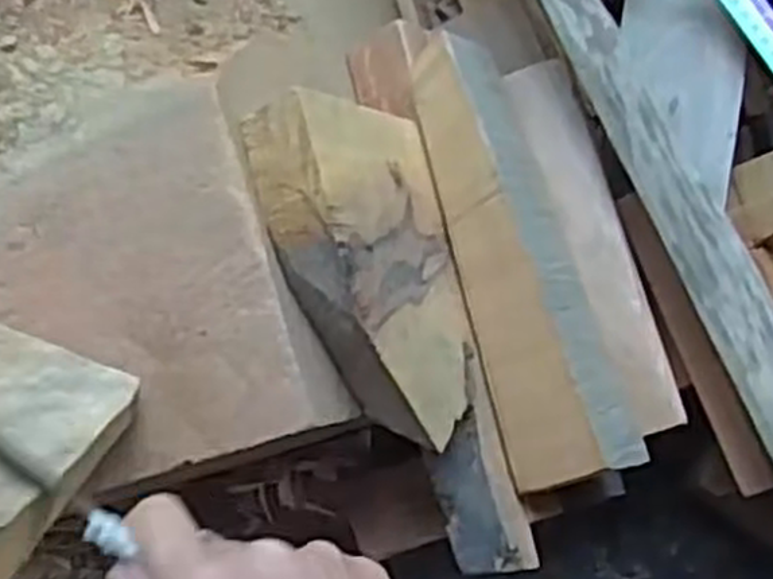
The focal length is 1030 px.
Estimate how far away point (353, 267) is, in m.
0.477
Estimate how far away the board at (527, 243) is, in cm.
55.8
